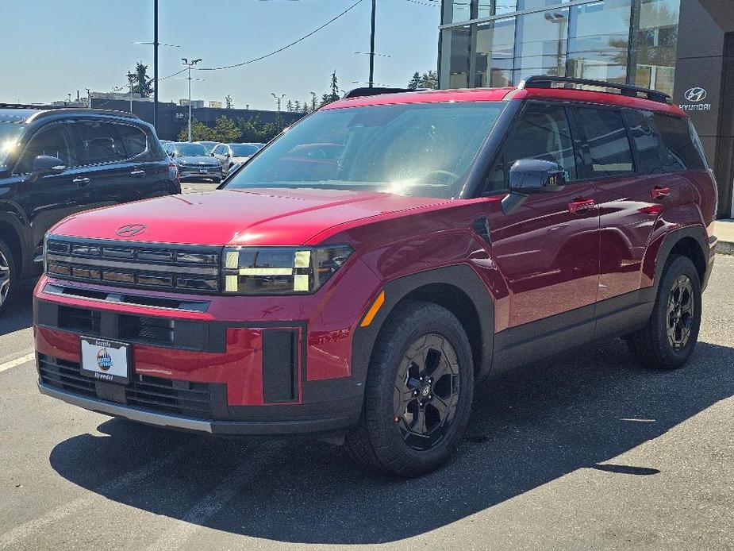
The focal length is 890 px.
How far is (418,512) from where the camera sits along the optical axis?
3.67 m

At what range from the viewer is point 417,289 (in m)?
4.02

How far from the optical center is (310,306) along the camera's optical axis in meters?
3.51

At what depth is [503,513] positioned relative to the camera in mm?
3668

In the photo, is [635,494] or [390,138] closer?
[635,494]

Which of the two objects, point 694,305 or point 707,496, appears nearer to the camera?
point 707,496

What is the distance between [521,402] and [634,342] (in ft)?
3.86

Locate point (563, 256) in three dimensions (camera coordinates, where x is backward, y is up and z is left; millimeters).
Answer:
(-4801, 105, -1061)

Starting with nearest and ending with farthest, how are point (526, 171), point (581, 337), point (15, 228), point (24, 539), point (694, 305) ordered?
point (24, 539) → point (526, 171) → point (581, 337) → point (694, 305) → point (15, 228)

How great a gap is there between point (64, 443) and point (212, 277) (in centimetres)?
153

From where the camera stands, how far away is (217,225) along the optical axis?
12.2 feet

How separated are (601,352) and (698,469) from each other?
248 centimetres

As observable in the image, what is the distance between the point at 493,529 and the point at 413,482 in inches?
22.6

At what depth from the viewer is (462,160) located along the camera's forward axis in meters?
4.54

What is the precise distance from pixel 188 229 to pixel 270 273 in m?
0.46

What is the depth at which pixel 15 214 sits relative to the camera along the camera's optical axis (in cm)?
789

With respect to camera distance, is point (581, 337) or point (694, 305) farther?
point (694, 305)

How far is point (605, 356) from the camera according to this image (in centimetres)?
657

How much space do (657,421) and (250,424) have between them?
252 centimetres

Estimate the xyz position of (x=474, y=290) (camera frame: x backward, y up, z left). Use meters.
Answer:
(-4.22, -0.07, -0.51)

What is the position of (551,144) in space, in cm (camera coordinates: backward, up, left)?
(-500, 74, -104)

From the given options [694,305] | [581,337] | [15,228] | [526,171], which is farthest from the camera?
[15,228]

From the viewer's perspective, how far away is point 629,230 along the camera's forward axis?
5.40m
